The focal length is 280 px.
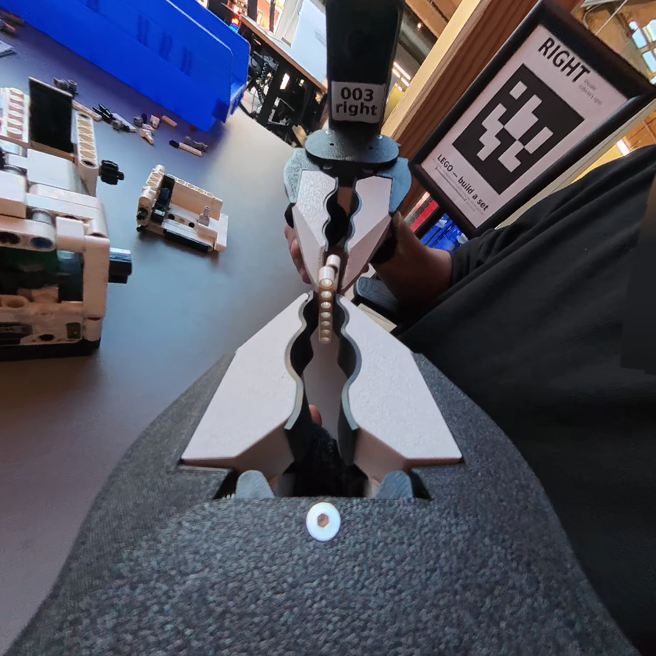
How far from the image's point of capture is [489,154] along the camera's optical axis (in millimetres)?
553

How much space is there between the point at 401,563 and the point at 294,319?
3.30 inches

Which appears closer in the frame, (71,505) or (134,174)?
(71,505)

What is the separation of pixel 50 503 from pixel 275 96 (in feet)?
10.025

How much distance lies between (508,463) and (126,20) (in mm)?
518

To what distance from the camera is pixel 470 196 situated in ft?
1.932

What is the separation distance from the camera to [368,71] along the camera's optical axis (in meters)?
0.186

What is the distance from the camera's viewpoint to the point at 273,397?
0.260 ft

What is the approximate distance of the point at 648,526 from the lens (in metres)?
0.148

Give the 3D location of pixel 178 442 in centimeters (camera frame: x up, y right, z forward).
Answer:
(-2.8, -3.6, 6.7)

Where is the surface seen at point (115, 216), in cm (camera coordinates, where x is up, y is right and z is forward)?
(8.4, -16.0, 20.9)

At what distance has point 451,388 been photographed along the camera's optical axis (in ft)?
0.271

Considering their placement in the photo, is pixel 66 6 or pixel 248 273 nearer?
pixel 248 273

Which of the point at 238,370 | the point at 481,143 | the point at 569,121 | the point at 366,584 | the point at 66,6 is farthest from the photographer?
the point at 481,143

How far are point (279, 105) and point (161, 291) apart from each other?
3581 millimetres

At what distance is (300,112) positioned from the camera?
2.841 metres

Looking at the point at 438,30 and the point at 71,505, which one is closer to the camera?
the point at 71,505

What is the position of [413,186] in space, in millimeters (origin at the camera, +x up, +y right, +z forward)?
(392, 239, 774)

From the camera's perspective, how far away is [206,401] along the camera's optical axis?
78 millimetres

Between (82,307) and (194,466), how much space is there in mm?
108

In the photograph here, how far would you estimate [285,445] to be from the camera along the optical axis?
69 millimetres

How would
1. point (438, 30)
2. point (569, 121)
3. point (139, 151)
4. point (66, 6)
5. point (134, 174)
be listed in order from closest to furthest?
1. point (134, 174)
2. point (139, 151)
3. point (66, 6)
4. point (569, 121)
5. point (438, 30)

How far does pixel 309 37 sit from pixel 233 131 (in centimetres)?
365.3
